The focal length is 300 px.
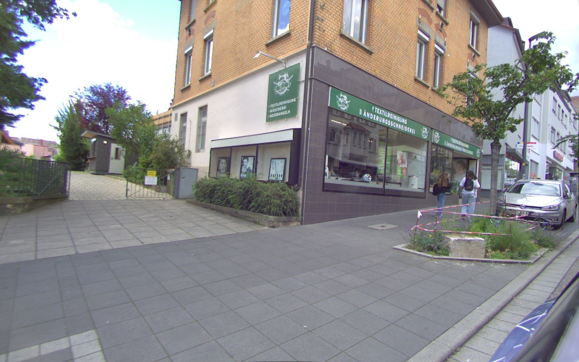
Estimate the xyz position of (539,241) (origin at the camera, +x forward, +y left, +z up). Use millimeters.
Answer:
(6723, -5709, -1383)

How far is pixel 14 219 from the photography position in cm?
695

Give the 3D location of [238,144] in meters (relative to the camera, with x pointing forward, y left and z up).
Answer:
(10.14, 1.58, 1.09)

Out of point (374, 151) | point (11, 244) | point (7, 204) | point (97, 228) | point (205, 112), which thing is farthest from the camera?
point (205, 112)

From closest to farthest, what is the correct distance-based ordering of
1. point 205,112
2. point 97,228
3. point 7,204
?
point 97,228
point 7,204
point 205,112

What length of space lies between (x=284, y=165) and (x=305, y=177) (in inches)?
34.4

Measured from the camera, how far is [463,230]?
22.7 ft

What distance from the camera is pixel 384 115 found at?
10.3 meters

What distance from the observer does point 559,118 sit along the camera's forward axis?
97.6 feet

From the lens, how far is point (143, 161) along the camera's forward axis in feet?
48.8

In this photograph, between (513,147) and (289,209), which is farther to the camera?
(513,147)

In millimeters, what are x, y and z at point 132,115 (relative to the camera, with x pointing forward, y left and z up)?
(17758, 9059, 3555)

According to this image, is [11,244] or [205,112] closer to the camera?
[11,244]

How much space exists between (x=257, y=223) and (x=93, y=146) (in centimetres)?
1933

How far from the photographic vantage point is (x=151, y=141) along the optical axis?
15.6m

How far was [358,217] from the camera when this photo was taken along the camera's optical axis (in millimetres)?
9279

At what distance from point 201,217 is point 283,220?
2370 millimetres

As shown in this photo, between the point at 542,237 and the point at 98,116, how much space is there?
105 ft

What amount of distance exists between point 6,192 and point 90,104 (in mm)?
24799

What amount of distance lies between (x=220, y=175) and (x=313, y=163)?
4502 mm

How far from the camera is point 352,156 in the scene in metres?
9.86

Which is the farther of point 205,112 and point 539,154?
point 539,154

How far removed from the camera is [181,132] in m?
15.7
